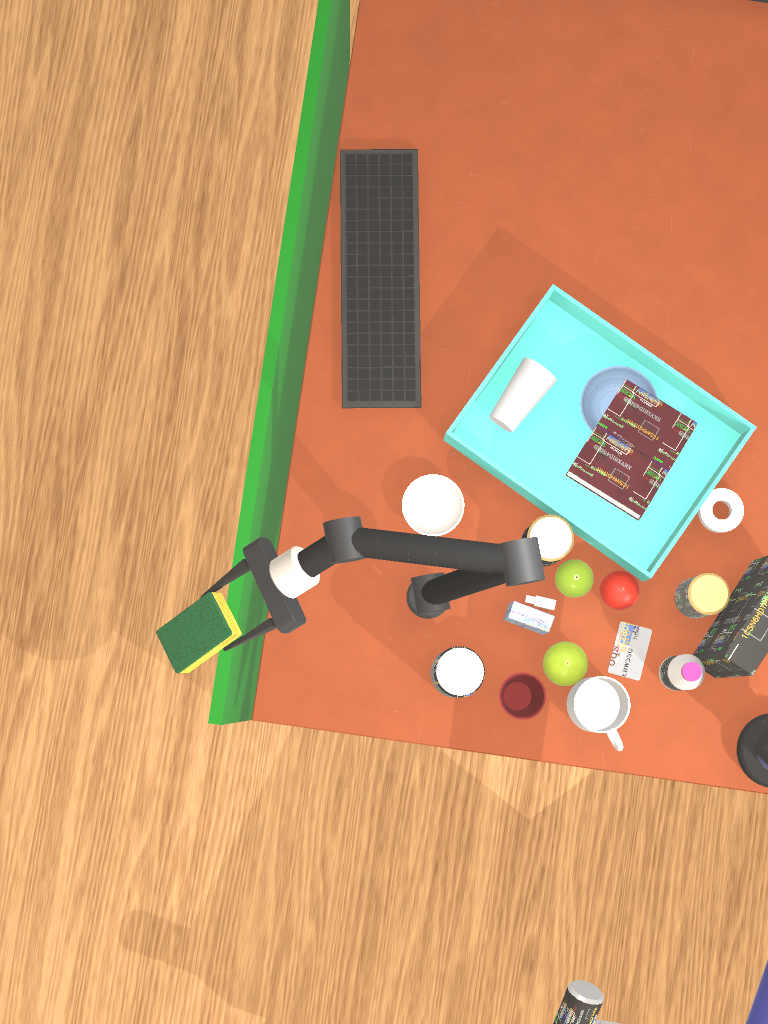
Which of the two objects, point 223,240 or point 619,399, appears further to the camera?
point 223,240

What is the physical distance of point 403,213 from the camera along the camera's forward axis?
2.914m

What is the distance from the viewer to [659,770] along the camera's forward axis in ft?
9.317

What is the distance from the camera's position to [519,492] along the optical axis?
2869 mm

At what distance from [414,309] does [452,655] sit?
585 millimetres

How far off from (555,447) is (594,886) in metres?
1.147

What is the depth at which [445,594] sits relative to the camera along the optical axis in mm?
2644

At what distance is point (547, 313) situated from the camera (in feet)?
9.561

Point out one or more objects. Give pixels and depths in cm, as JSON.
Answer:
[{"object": "mug", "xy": [599, 706], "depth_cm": 284.5}]

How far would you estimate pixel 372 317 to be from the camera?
2893 mm

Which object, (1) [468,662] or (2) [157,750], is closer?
(1) [468,662]

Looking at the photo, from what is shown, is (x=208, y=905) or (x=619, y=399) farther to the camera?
(x=208, y=905)

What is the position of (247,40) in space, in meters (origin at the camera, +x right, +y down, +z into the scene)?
(-0.294, -1.016, 3.794)

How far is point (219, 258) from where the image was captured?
3741 millimetres

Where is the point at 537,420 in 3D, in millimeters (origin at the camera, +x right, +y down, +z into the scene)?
(252, -150, 2894)

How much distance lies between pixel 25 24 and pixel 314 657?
1722 millimetres

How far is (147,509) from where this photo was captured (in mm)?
3680

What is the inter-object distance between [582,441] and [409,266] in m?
0.405
